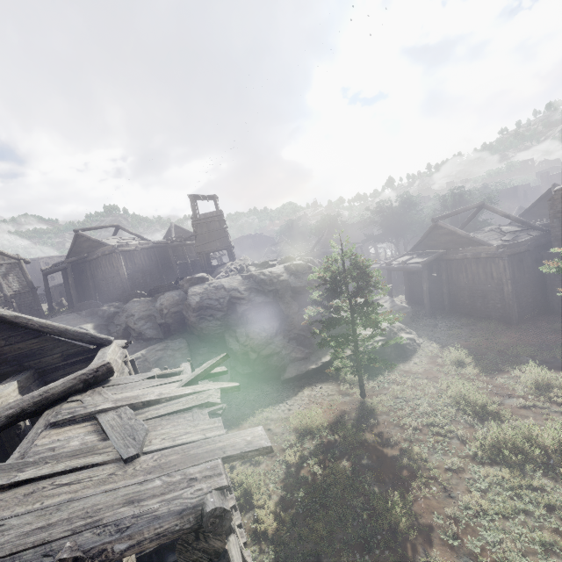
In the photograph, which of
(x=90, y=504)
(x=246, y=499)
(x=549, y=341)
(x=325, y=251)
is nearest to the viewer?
(x=90, y=504)

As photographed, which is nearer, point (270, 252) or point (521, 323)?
point (521, 323)

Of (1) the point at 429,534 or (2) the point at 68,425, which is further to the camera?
(1) the point at 429,534

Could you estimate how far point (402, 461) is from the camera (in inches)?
385

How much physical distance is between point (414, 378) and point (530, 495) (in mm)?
6962

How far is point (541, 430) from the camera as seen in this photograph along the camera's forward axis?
10.2 m

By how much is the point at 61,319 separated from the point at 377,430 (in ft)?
88.3

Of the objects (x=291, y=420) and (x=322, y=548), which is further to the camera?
(x=291, y=420)

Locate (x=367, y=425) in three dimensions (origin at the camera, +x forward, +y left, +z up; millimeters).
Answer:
(12031, -3703, -6185)

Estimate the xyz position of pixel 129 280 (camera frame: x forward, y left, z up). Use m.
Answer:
(29.77, 16.05, 0.05)

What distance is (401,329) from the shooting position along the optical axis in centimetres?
1928

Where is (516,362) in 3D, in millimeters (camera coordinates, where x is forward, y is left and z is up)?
(14664, -12304, -4239)

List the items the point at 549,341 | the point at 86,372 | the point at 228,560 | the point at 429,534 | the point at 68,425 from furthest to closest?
the point at 549,341 > the point at 429,534 > the point at 86,372 > the point at 68,425 > the point at 228,560

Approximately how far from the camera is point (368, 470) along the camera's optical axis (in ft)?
32.0

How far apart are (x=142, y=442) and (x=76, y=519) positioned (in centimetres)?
114

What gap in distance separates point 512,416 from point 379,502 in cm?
684

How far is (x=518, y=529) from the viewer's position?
23.8ft

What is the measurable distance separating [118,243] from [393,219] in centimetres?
4134

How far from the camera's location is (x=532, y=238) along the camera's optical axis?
19969mm

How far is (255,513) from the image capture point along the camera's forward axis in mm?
8773

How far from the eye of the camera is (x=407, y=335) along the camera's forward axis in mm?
18375

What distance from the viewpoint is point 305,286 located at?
68.5ft

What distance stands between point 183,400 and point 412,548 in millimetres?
7279
